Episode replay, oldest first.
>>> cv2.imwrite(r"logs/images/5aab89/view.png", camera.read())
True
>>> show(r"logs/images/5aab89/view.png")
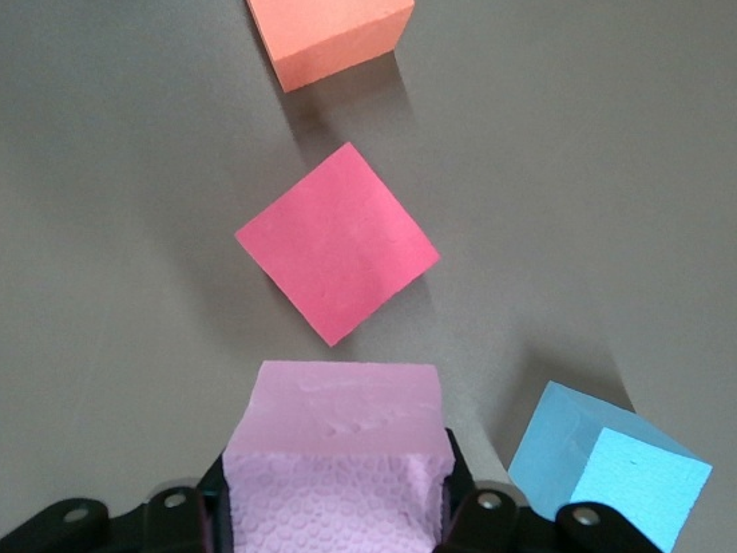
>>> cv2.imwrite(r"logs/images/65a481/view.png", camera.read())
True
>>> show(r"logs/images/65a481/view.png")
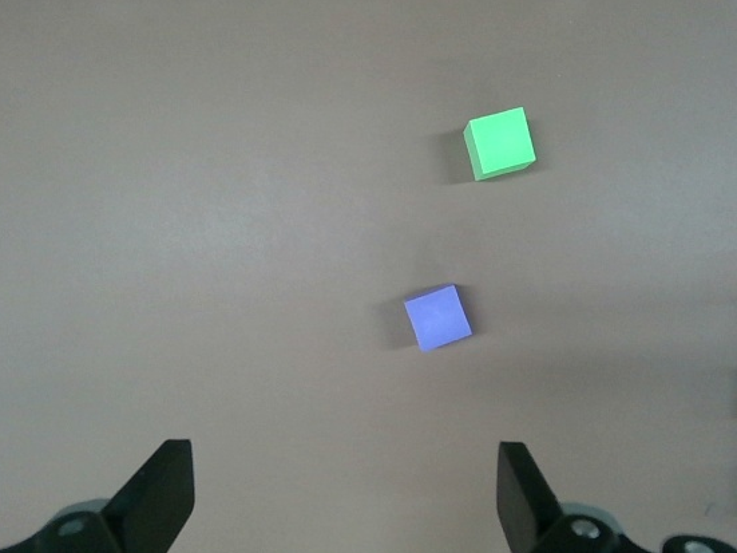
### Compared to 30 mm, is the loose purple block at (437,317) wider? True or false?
True.

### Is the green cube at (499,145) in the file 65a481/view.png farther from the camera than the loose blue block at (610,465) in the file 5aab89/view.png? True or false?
True.

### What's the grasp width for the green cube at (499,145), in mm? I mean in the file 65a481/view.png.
~68 mm.

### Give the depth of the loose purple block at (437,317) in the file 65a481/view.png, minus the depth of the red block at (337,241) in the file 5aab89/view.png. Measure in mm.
372 mm.

